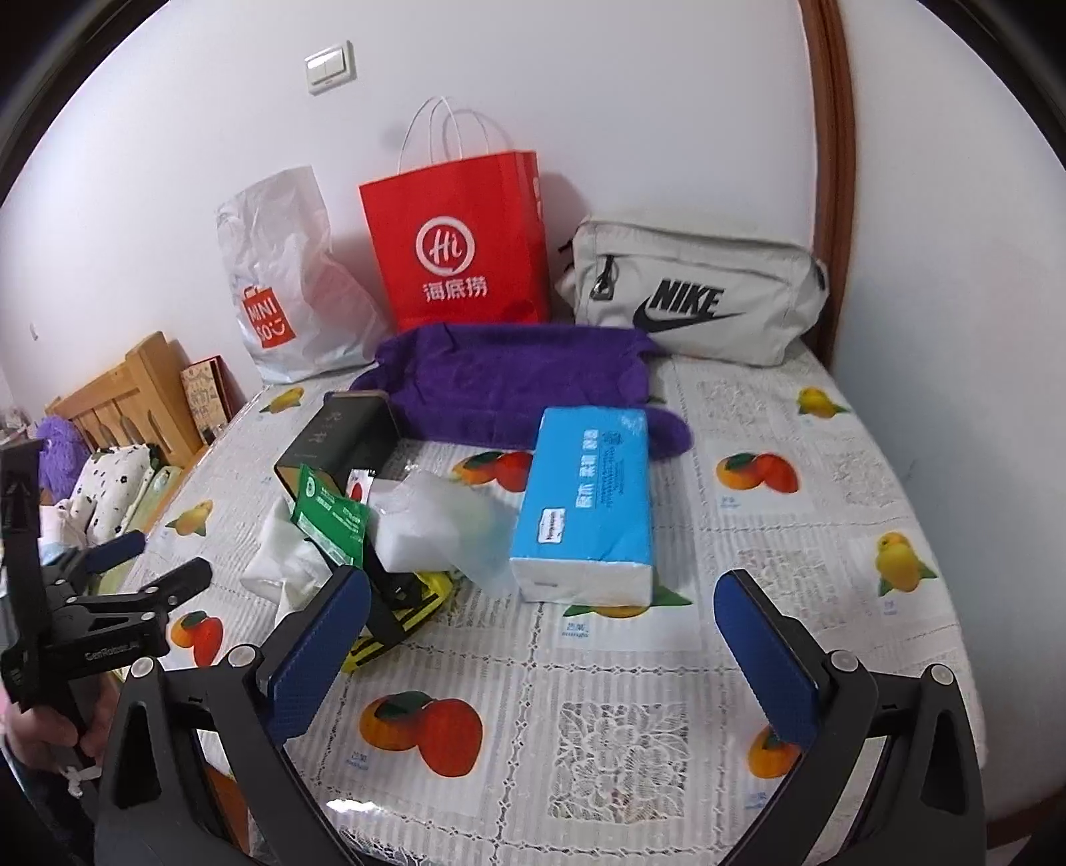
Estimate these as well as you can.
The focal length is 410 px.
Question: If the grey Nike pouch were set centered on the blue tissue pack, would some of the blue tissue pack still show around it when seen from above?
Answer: no

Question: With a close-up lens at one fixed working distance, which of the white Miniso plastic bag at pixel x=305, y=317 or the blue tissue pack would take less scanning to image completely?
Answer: the blue tissue pack

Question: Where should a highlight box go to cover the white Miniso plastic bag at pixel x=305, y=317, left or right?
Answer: left

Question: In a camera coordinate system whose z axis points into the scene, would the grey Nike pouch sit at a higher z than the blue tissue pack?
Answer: yes

